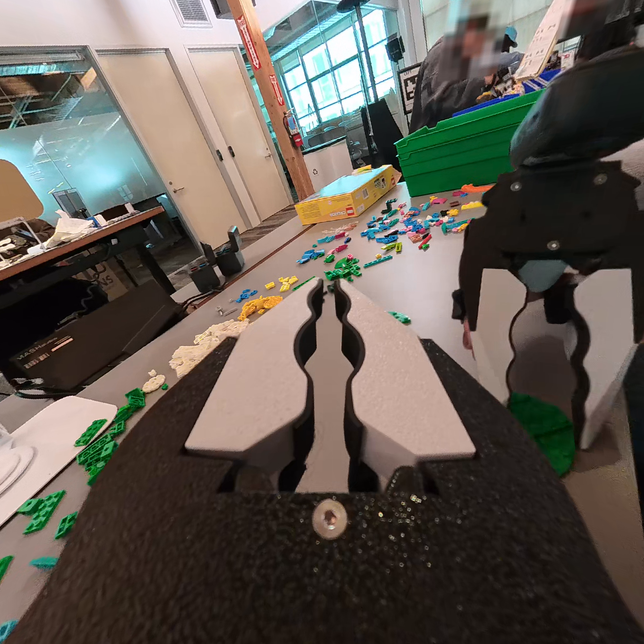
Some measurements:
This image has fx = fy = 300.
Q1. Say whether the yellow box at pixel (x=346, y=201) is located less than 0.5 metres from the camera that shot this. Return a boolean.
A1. false

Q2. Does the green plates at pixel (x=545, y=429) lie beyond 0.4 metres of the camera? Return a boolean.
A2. false

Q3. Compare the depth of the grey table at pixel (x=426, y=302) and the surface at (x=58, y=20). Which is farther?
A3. surface at (x=58, y=20)

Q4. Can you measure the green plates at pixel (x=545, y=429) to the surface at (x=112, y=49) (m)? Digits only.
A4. 4.926

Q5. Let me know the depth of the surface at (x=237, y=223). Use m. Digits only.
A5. 4.749

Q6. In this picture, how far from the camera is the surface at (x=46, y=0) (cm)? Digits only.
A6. 279.1

